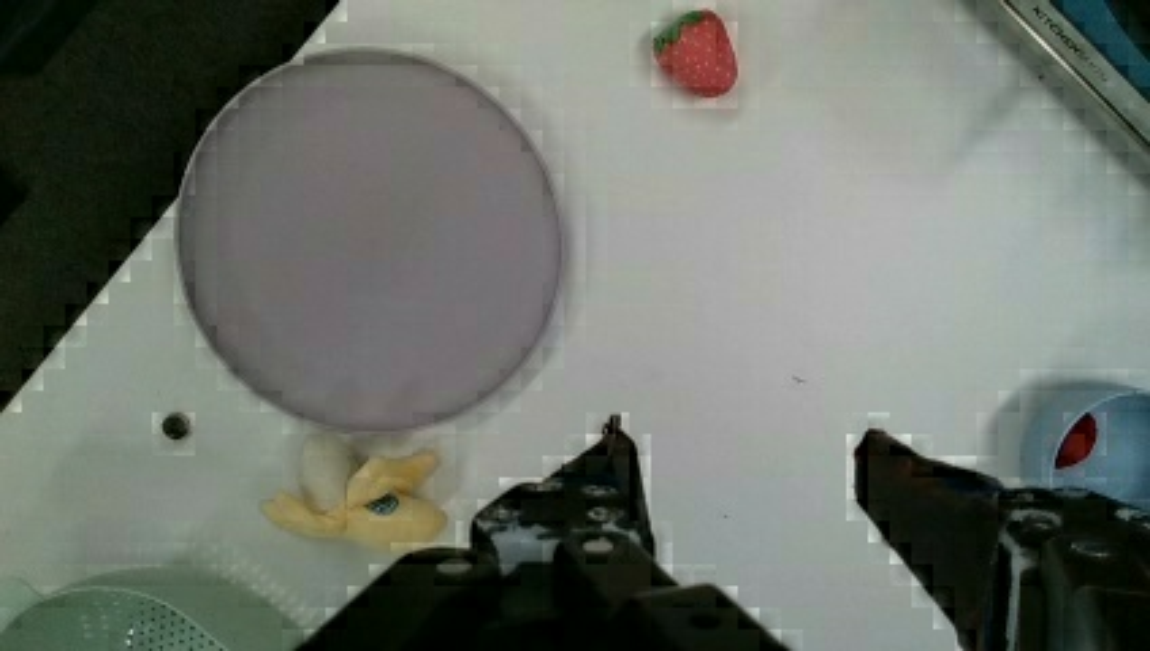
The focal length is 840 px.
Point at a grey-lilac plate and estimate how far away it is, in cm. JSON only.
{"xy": [370, 240], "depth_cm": 49.0}
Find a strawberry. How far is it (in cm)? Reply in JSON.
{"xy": [695, 50], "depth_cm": 49.6}
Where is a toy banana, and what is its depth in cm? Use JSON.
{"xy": [356, 495], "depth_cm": 49.5}
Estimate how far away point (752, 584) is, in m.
0.514
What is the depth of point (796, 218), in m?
0.520
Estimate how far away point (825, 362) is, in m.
0.520
